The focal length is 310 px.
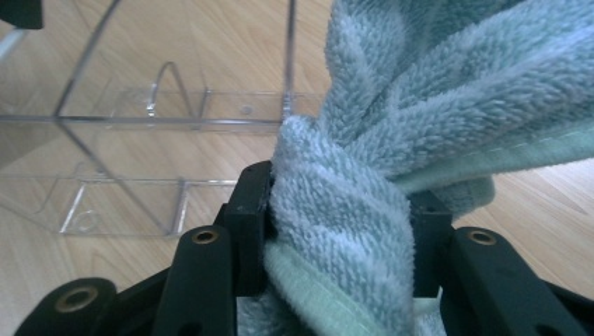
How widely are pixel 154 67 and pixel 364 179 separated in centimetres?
30.1

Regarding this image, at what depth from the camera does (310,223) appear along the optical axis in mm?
73

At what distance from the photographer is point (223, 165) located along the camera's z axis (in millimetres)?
241

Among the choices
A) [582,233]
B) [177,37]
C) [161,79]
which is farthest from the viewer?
[177,37]

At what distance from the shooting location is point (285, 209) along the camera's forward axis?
7.6 cm

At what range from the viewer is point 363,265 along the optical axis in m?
0.066

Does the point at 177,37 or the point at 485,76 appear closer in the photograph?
the point at 485,76

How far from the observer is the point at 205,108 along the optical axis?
0.903ft

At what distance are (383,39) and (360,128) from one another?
0.021m

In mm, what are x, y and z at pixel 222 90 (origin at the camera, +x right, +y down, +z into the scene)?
(-71, -73, 289)

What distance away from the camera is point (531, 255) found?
20.7 cm

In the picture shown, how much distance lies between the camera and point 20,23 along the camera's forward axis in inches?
6.72

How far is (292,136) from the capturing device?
0.079 metres

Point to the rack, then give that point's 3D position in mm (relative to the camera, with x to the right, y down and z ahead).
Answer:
(142, 140), at (-129, -22, 254)

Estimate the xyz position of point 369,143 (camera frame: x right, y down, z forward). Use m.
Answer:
(0.018, -0.006, 0.074)

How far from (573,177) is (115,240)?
0.350m

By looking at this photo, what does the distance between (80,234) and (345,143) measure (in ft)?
0.700

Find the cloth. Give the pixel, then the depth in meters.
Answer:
(422, 84), 0.071 meters

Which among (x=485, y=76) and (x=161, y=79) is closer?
(x=485, y=76)
